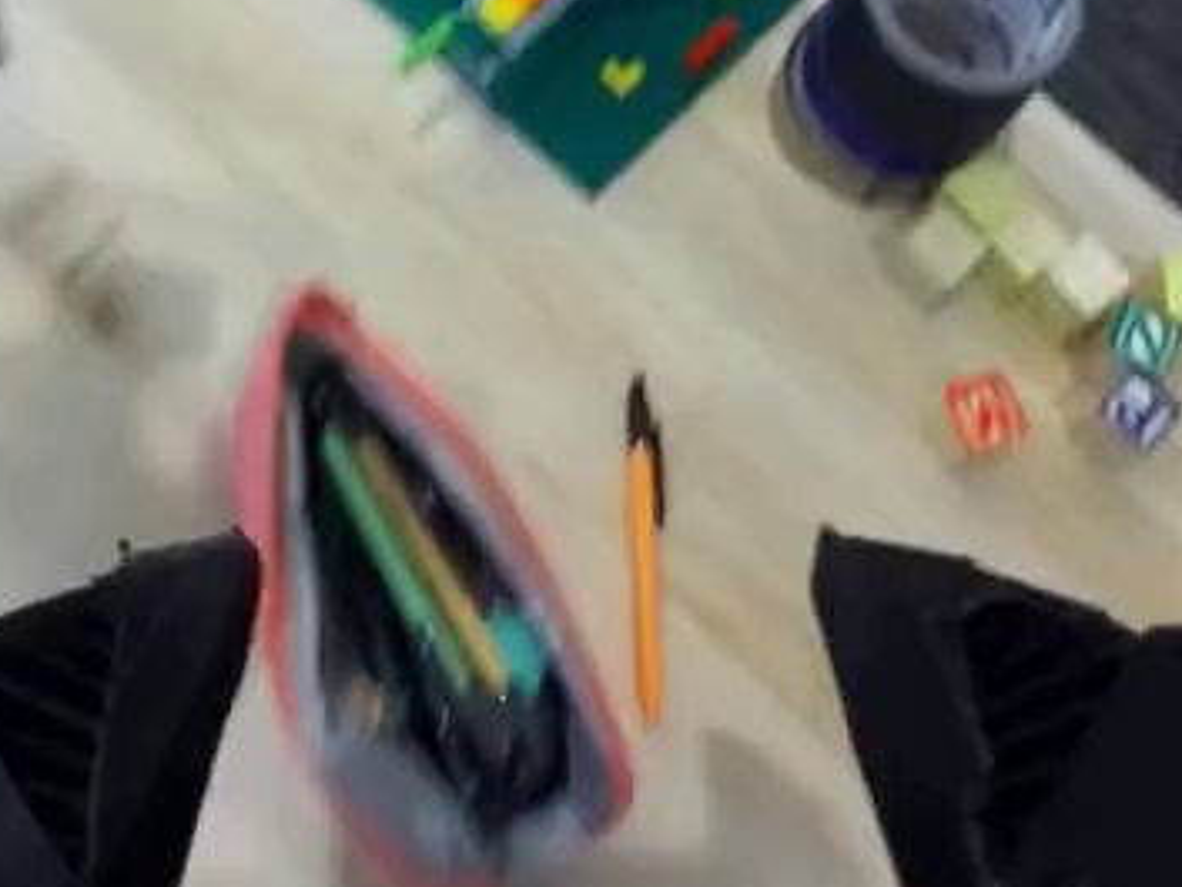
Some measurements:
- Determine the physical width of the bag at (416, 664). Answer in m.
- Maybe 0.102 meters.
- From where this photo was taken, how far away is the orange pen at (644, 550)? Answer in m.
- About 0.516 meters from the camera.
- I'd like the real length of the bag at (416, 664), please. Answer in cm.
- Around 22.4 centimeters long.
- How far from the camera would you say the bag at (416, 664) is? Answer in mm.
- Somewhere near 471 millimeters.
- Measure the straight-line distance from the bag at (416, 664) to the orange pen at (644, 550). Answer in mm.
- Looks like 110 millimeters.
